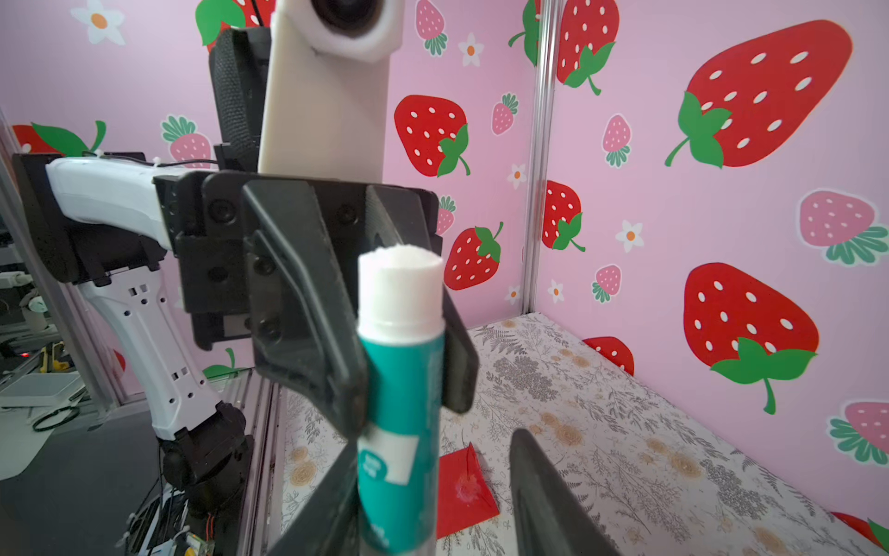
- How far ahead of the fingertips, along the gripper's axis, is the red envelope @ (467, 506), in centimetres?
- 20.1 cm from the fingertips.
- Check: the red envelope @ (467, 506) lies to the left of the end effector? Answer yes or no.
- no
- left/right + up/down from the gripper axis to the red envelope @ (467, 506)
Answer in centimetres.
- Shift 3.9 cm right and 39.9 cm down.
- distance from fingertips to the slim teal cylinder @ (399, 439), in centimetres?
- About 3.1 cm.
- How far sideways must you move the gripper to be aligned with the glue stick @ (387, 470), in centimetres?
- Roughly 1.2 cm left.
